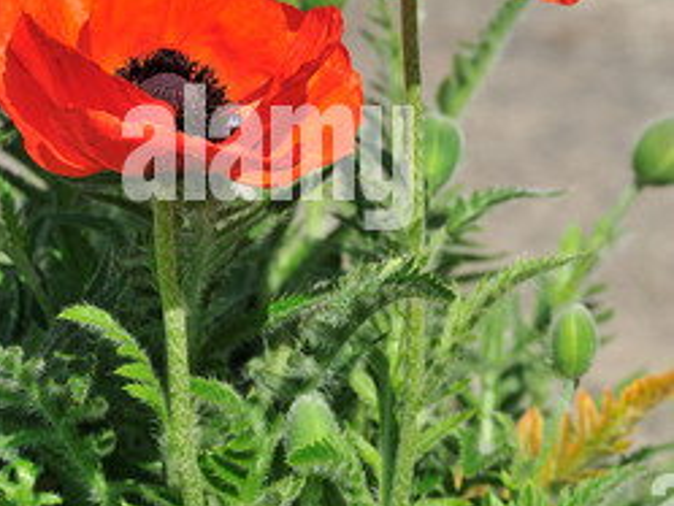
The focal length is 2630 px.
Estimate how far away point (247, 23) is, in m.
0.77
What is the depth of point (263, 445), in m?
0.88
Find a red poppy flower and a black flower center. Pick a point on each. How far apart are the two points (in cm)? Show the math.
Red poppy flower: pixel (163, 66), depth ≈ 77.6 cm
Black flower center: pixel (185, 90), depth ≈ 76.1 cm
Difference in the image plane ≈ 1.0 cm
Depth difference = 77.6 - 76.1 = 1.5 cm
Straight-line distance = sqrt(difference in the image plane^2 + depth difference^2) = sqrt(1.0^2 + 1.5^2) = 1.8 cm
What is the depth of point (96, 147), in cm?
71.5
